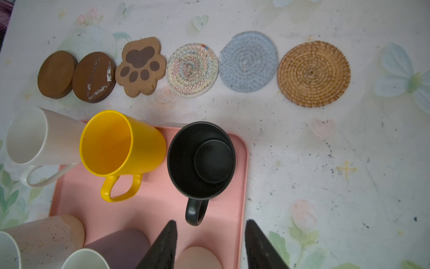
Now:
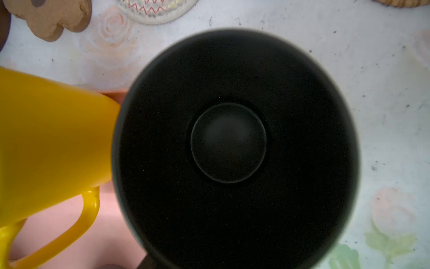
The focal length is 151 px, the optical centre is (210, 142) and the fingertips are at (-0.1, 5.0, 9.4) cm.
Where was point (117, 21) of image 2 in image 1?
[167, 93]
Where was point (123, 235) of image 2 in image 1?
[146, 209]
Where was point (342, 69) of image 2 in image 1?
[276, 131]
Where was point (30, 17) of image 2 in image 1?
[126, 86]
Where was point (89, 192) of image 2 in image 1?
[137, 176]
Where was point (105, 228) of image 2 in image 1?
[137, 203]
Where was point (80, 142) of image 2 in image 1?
[149, 146]
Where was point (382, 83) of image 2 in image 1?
[296, 141]
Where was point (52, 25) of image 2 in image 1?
[136, 91]
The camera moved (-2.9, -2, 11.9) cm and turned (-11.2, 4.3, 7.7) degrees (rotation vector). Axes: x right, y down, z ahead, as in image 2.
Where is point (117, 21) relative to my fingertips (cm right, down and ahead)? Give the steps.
Match in image 1: (167, 93)
Lens distortion: small
Without the rotation = (167, 93) rotated by (11.2, -4.3, -7.7) degrees = (141, 64)
Disparity in y = 64 − 21 = 43 px
Pixels from centre = 64 − 142 = -78 px
Depth = (focal length × move down − pixels from centre × move ahead) / disparity = (151 × (-2) − (-78) × 11.9) / 43 = (-302 − (-928.2)) / 43 = 626.2 / 43 = 14.6 cm
Right of the camera ≈ -9.0 cm
Down from the camera ≈ -11.0 cm
From the fingertips = (right, down, depth) − fingertips = (-9.0, -11.0, 14.6) − (-0.1, 5.0, 9.4) = (-8.9, -16.0, 5.2) cm
Between the fingers? no
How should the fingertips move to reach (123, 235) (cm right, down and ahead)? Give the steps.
Match in image 1: (146, 209)
Lens distortion: small
Without the rotation = (146, 209) rotated by (11.2, -4.3, -7.7) degrees = (145, 186)
Disparity in y = 186 − 235 = -49 px
Pixels from centre = 186 − 142 = 44 px
Depth = (focal length × move down − pixels from centre × move ahead) / disparity = (151 × (-2) − 44 × 11.9) / (-49) = (-302 − 523.6) / (-49) = -825.6 / (-49) = 16.8 cm
Right of the camera ≈ -9.7 cm
Down from the camera ≈ 9.7 cm
From the fingertips = (right, down, depth) − fingertips = (-9.7, 9.7, 16.8) − (-0.1, 5.0, 9.4) = (-9.6, 4.7, 7.4) cm
Between the fingers? no
